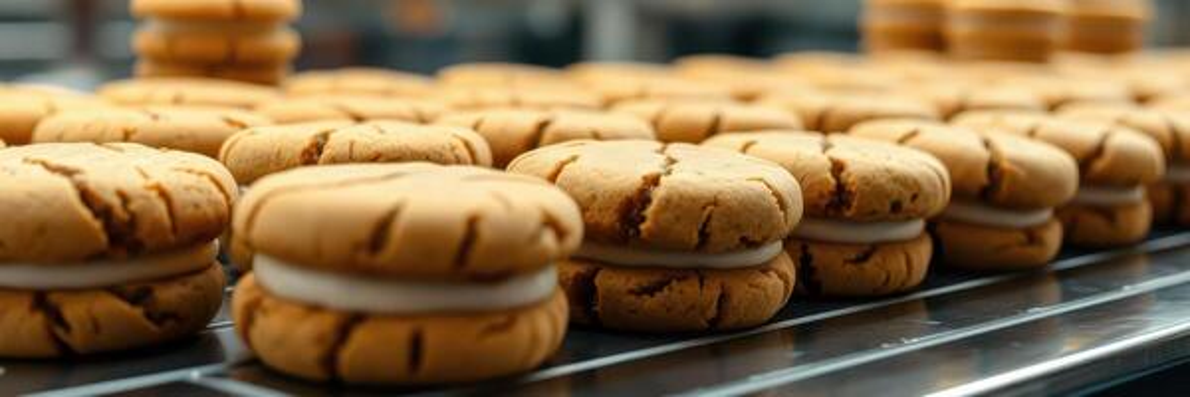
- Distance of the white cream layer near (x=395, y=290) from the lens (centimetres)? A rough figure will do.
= 40
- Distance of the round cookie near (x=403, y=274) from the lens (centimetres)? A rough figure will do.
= 40
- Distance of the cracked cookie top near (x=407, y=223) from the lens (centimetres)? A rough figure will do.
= 39
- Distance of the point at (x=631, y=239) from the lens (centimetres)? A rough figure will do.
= 46
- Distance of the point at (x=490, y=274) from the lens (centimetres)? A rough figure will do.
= 40
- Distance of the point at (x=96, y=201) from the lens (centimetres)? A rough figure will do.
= 42
